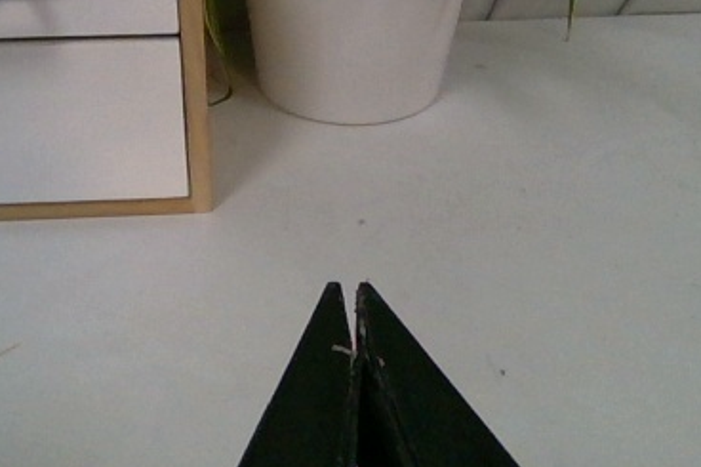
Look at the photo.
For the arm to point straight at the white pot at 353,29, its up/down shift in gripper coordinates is 11.7 centimetres down.
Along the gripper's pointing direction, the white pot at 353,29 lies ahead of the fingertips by 37.3 centimetres.
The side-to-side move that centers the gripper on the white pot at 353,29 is 4.5 centimetres right.
